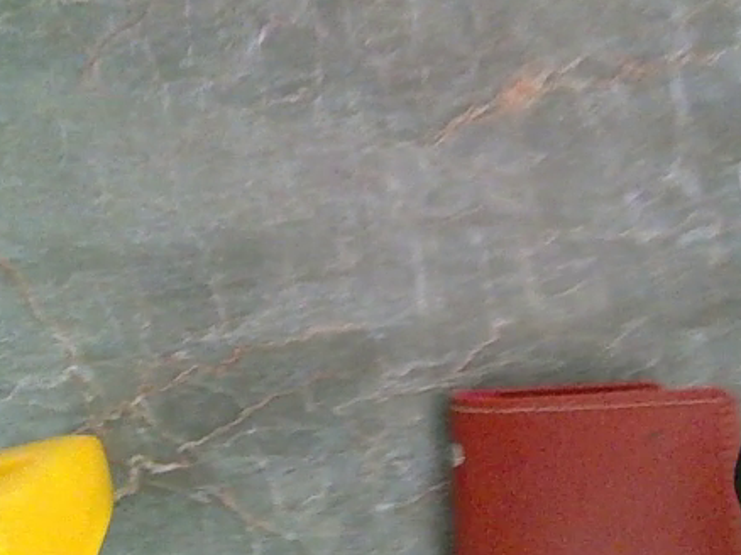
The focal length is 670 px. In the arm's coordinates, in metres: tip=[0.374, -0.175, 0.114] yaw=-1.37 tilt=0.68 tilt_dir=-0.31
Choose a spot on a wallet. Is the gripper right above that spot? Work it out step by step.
Wallet: at (596, 498)
Spot straight below the gripper: (297, 374)
Error right in the image ≈ 0.073 m
Error up in the image ≈ -0.032 m
Image right, in the arm's axes = (cos(yaw), sin(yaw)) = (cos(-1.37), sin(-1.37)) = (0.199, -0.980)
Image up, in the arm's axes = (-sin(yaw), cos(yaw)) = (0.980, 0.199)
Move = error right × image right + error up × image up = 0.073 × (0.199, -0.980) + (-0.032) × (0.980, 0.199) = (-0.017, -0.078) m
New position = tip + move = (0.374, -0.175) + (-0.017, -0.078) = (0.357, -0.253) m
Length of the move = √((-0.017)² + (-0.078)²) = 0.080 m
Lined up (within 0.02 m)? 0.080 ≥ 0.02, so no
